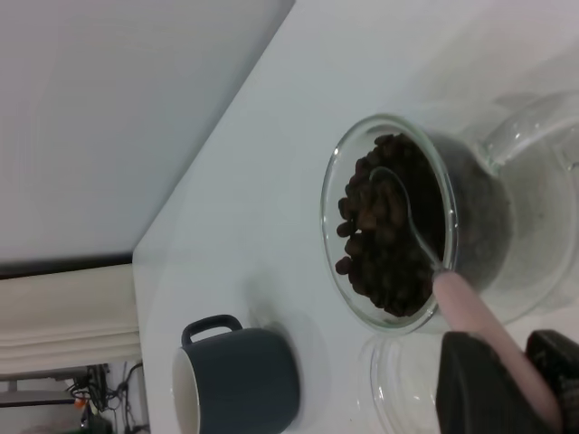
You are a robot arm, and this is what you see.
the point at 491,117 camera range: 10.4 in.
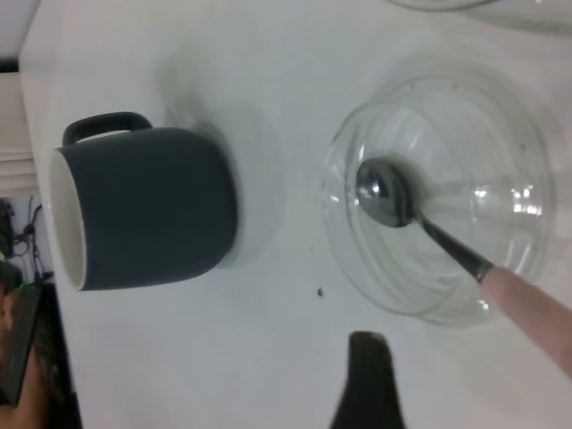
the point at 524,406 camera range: 7.4 in.
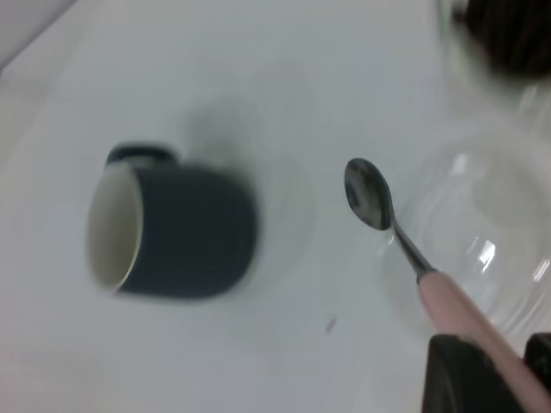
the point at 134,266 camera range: 14.0 in.
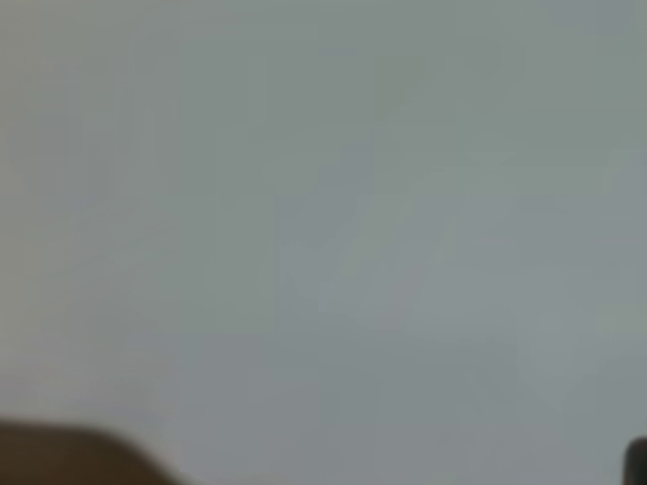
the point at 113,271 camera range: 19.8 in.
